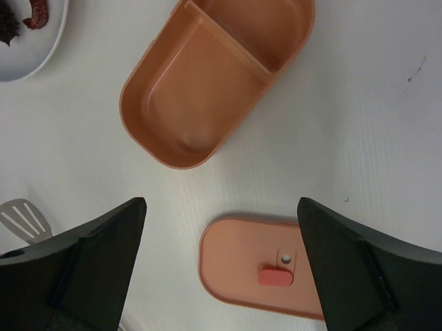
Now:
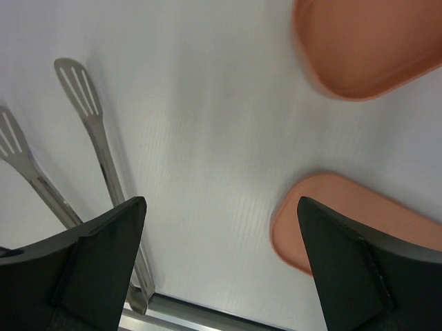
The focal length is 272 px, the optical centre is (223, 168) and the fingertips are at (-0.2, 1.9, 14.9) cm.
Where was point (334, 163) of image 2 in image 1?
[227, 207]
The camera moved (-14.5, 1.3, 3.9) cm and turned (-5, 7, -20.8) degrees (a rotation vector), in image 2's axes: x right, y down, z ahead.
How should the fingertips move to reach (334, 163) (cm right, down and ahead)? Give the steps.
Same point in image 1: (227, 207)
Lens distortion: small
With the camera's turn undone = (227, 207) rotated by (5, -7, 20.8) degrees = (185, 177)
Shift in x = 185 - 334 = -149 px
Pixels from centre = 185 - 223 = -38 px
Depth = (focal length * move right - pixels from centre * move ahead) / shift = (272 * (-14.5) - (-38) * 3.9) / (-149) = (-3944 - (-148.2)) / (-149) = -3795.8 / (-149) = 25.5 cm
Right of the camera = (x - centre x) * depth / focal length = (334 - 223) * 25.5 / 272 = 10.4 cm
Down from the camera = (y - centre y) * depth / focal length = (163 - 168) * 25.5 / 272 = -0.5 cm
Offset = (right, down, depth) - fingertips = (10.4, -0.5, 25.5) - (-0.2, 1.9, 14.9) = (10.6, -2.4, 10.6) cm
Between the fingers? no
